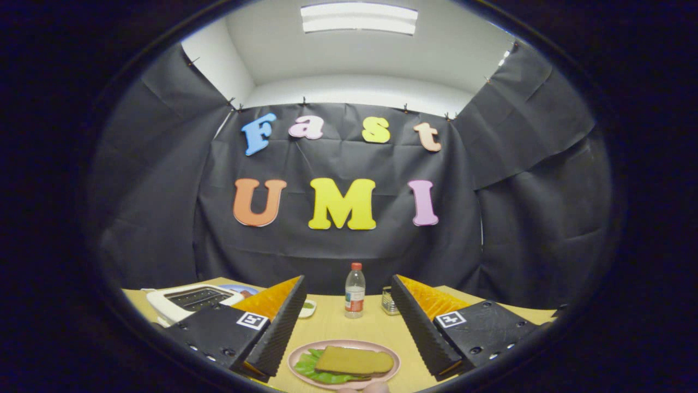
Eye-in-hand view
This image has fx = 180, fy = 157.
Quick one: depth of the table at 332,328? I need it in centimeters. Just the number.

37.0

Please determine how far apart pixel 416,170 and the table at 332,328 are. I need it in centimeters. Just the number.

105.5

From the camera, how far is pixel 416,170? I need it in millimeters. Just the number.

1068

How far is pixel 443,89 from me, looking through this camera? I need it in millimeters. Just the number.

1438

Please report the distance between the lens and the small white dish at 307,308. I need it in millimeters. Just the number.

490

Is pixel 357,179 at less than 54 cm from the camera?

No.

